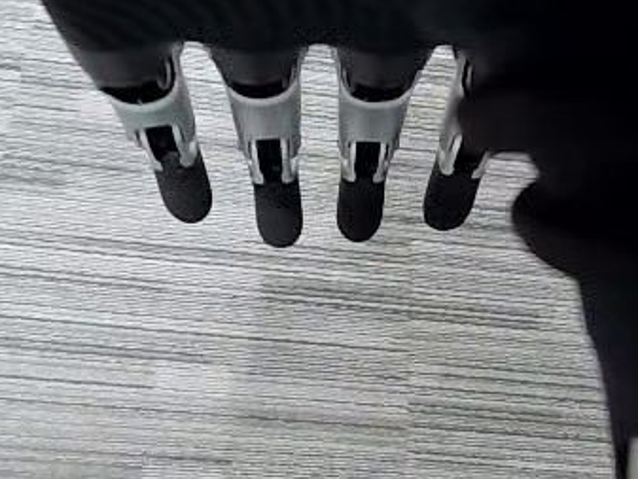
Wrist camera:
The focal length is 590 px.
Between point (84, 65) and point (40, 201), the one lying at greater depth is point (40, 201).
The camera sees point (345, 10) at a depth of 7.6 cm.
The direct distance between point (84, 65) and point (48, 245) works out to 52.3 cm.
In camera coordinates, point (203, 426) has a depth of 51.9 cm.
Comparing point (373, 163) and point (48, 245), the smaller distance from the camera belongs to point (373, 163).
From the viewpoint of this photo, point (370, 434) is 52.6 cm away.
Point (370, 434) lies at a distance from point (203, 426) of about 15.3 cm.
